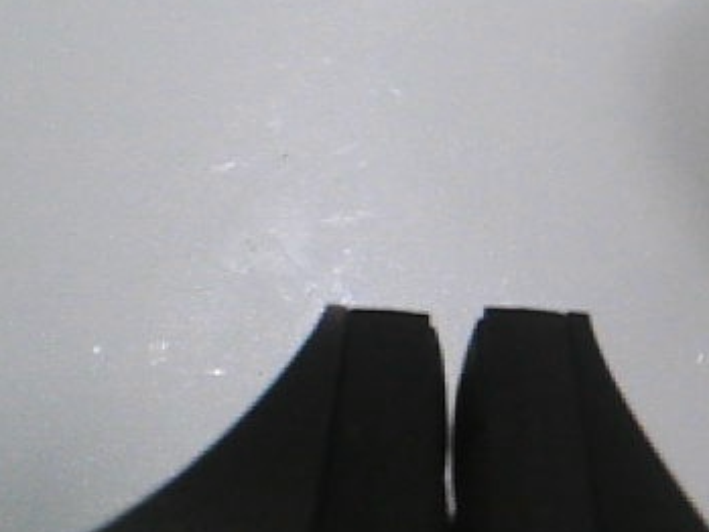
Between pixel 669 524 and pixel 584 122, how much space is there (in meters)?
0.350

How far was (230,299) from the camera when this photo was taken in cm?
36.1

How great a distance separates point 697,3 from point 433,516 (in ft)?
1.437

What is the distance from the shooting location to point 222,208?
385 mm

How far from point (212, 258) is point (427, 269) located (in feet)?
0.257

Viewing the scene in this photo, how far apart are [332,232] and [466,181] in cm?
5.9

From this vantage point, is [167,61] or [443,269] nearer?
[443,269]

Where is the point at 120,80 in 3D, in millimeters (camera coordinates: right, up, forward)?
(-97, 78, 422)

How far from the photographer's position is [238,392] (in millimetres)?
340

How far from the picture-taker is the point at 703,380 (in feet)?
1.129

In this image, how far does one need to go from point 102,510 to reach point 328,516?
251 millimetres

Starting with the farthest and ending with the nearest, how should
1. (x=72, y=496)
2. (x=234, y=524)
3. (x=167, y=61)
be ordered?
(x=167, y=61), (x=72, y=496), (x=234, y=524)

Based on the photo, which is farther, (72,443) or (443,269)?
(443,269)

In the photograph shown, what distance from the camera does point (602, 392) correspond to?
10.0 cm

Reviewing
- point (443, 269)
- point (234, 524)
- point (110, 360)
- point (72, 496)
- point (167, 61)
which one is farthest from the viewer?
point (167, 61)

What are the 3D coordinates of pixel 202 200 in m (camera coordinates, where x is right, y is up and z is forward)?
(-0.058, 0.025, 0.386)

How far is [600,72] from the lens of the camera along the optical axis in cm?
43.4

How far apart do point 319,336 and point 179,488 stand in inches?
1.17

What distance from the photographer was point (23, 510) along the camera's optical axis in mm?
318

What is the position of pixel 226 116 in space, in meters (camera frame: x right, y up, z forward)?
(-0.052, 0.061, 0.411)

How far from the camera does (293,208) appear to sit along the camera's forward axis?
15.17 inches

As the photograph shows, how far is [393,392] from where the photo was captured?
0.101 meters

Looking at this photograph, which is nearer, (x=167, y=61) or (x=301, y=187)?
(x=301, y=187)
